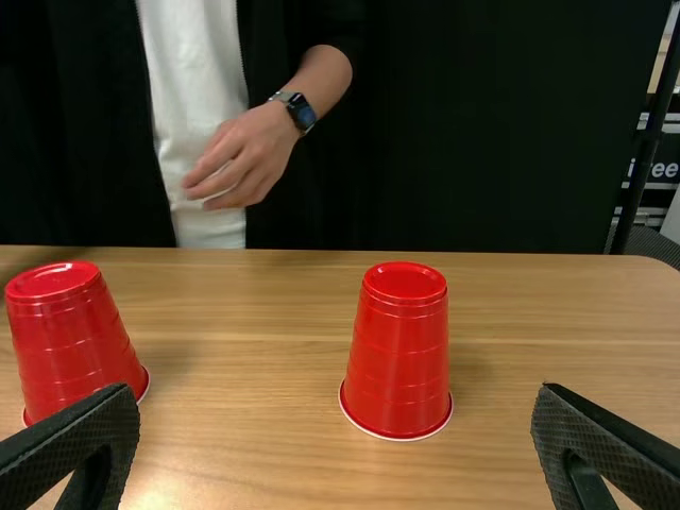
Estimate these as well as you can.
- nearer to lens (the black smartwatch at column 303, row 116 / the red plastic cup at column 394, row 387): The red plastic cup
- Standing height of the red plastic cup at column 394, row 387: 4.5 in
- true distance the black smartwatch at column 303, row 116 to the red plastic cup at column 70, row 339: 13.9 in
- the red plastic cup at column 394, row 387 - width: 2.8 in
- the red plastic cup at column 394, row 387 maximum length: 5.3 in
